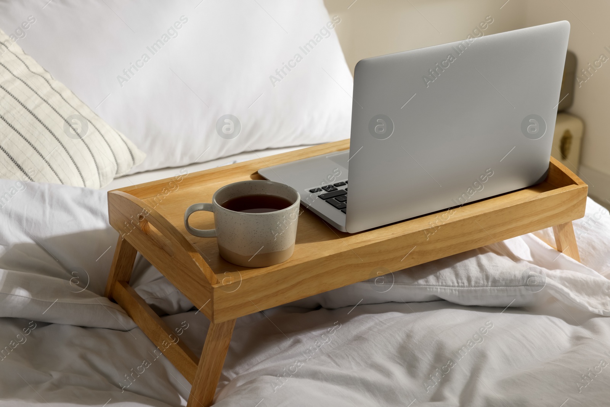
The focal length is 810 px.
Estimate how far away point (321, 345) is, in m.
0.92
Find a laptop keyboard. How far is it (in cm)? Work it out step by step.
Pixel: (334, 195)
Edges: (312, 188), (346, 200)
Apparent span = √((346 - 312)² + (200 - 188)²) = 36 px
Actual span ≈ 4.3 cm
Distance from the camera = focal length · actual span / apparent span = 810 · 4.3 / 36 = 96.8 cm
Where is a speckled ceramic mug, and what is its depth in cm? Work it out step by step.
Pixel: (251, 226)
Edges: (184, 217), (295, 229)
Apparent span = √((295 - 184)² + (229 - 217)²) = 112 px
Actual span ≈ 11.5 cm
Distance from the camera = focal length · actual span / apparent span = 810 · 11.5 / 112 = 83.2 cm
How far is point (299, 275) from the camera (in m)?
0.85
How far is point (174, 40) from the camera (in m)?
1.27
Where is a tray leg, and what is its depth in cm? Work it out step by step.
Pixel: (121, 265)
Edges: (109, 298), (129, 242)
Apparent span = √((129 - 109)² + (298 - 242)²) = 59 px
Actual span ≈ 7.4 cm
Distance from the camera = focal length · actual span / apparent span = 810 · 7.4 / 59 = 101.6 cm
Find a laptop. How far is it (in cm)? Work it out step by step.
Pixel: (439, 131)
Edges: (302, 201), (564, 62)
Apparent span = √((564 - 302)² + (201 - 62)²) = 297 px
Actual span ≈ 32.7 cm
Distance from the camera = focal length · actual span / apparent span = 810 · 32.7 / 297 = 89.2 cm
